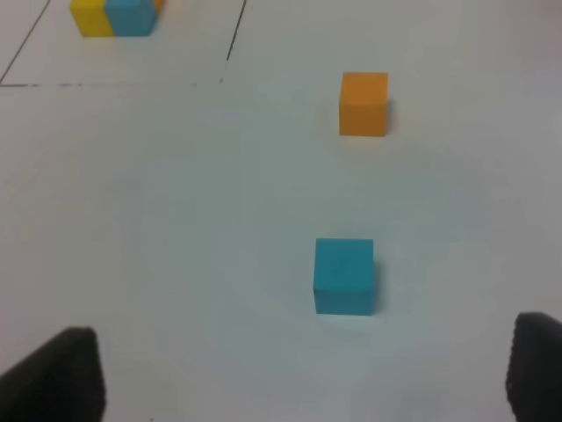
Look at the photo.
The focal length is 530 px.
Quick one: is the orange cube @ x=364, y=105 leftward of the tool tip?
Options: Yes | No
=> No
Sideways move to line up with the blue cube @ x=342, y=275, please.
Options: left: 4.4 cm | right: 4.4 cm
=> right: 4.4 cm
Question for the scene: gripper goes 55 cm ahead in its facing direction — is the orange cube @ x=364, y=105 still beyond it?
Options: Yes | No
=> No
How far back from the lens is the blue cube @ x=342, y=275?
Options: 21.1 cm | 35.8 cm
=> 35.8 cm
